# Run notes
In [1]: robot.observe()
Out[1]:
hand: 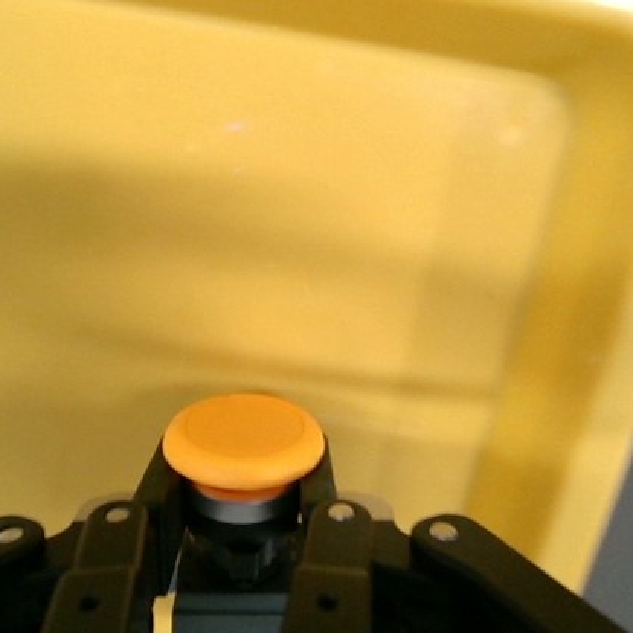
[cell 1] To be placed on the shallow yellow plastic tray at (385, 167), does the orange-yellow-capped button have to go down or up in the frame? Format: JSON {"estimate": "up"}
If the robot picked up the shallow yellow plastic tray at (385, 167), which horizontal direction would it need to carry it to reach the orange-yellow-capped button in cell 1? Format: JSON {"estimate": "left"}
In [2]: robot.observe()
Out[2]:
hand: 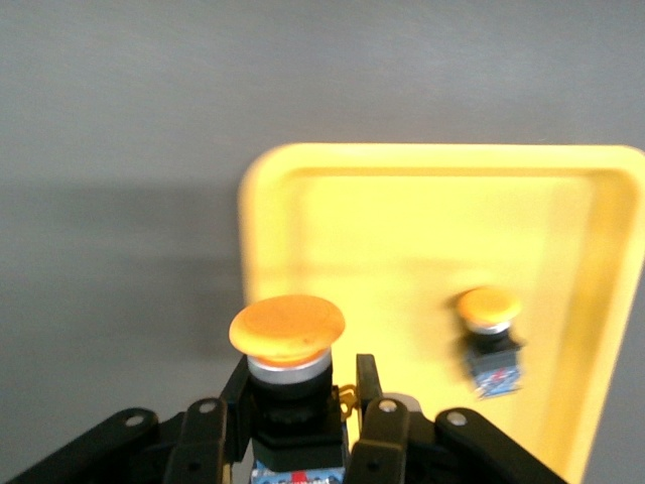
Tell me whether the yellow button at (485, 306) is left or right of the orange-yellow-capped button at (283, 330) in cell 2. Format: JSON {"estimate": "right"}
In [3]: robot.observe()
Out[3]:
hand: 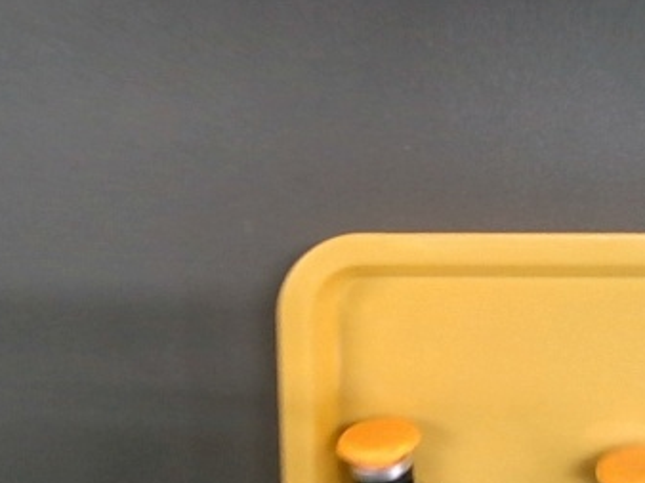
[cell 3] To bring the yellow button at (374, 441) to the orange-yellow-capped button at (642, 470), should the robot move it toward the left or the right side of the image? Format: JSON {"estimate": "right"}
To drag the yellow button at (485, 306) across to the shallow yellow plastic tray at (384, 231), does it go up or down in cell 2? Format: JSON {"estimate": "up"}
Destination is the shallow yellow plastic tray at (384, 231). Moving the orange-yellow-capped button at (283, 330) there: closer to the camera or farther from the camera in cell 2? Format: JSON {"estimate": "farther"}
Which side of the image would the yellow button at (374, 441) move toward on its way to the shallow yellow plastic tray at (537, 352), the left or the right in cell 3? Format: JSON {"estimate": "right"}
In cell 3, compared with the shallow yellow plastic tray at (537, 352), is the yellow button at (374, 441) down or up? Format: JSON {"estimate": "down"}
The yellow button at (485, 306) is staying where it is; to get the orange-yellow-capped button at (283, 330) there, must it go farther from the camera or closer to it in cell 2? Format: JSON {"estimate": "farther"}
